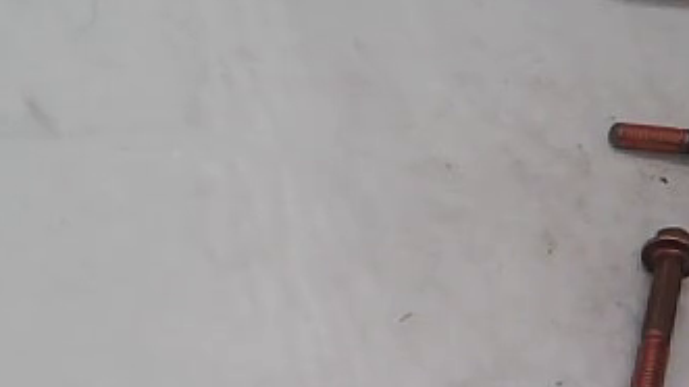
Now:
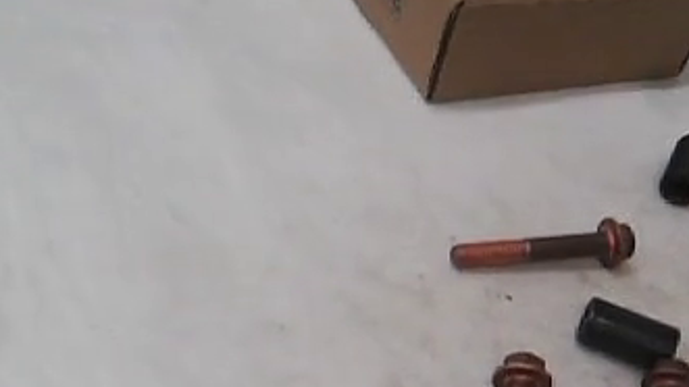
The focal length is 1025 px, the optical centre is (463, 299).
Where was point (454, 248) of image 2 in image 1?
[615, 126]
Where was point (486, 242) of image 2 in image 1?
[646, 125]
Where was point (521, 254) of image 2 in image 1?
[678, 144]
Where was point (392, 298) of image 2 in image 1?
[552, 161]
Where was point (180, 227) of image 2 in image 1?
[361, 58]
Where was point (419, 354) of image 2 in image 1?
[574, 216]
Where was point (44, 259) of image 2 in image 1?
[237, 61]
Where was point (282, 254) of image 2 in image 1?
[453, 101]
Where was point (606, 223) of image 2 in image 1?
out of view
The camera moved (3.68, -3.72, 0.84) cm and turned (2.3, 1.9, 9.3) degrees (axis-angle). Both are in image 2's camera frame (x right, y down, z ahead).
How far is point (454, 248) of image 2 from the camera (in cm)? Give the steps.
Same point in image 1: (615, 126)
Lens distortion: small
Corrected for the turn = (615, 126) rotated by (-2.3, -1.9, -9.3) degrees = (553, 149)
Disparity in x = 553 - 454 = 99 px
Pixels from centre = 553 - 463 = 90 px
Depth = (focal length × move right - pixels from centre × move ahead) / disparity = (1025 × 3.68 - 90 × 0.84) / 99 = (3772 - 75.6) / 99 = 3696.4 / 99 = 37.3 cm
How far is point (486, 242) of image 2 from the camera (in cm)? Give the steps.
Same point in image 1: (646, 125)
Lens distortion: small
Corrected for the turn = (646, 125) rotated by (-2.3, -1.9, -9.3) degrees = (583, 143)
Disparity in y = 143 - 242 = -99 px
Pixels from centre = 143 - 299 = -156 px
Depth = (focal length × move down - pixels from centre × move ahead) / disparity = (1025 × (-3.72) - (-156) × 0.84) / (-99) = (-3813 - (-131.04)) / (-99) = -3681.96 / (-99) = 37.2 cm
